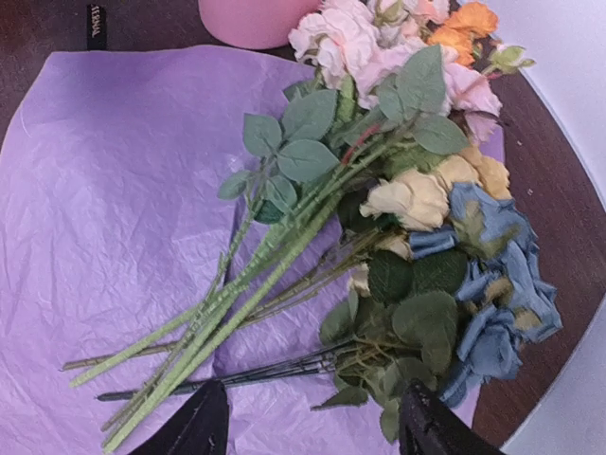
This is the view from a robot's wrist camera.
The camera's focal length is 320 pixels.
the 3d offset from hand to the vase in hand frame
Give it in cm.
5.3 cm to the left, 15.2 cm up and 22.7 cm forward
